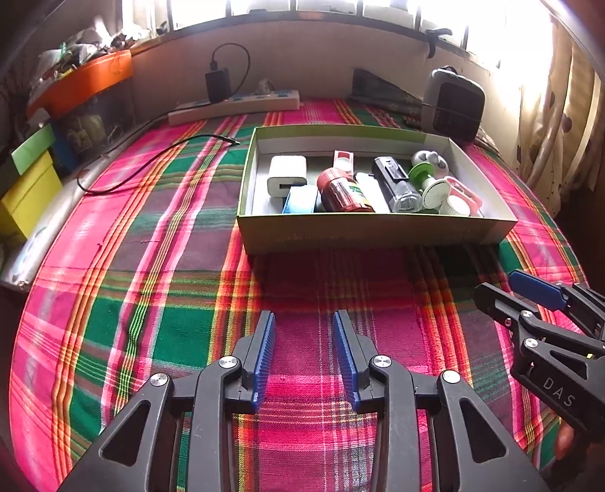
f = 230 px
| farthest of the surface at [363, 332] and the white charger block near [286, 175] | the white charger block near [286, 175] |
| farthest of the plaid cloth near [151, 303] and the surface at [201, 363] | the plaid cloth near [151, 303] |
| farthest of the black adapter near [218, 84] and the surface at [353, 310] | the black adapter near [218, 84] |
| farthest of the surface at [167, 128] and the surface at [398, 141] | the surface at [167, 128] |
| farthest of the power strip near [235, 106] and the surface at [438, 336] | the power strip near [235, 106] |
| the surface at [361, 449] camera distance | 8.5 centimeters |
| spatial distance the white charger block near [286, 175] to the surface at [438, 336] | 16.1 centimeters |
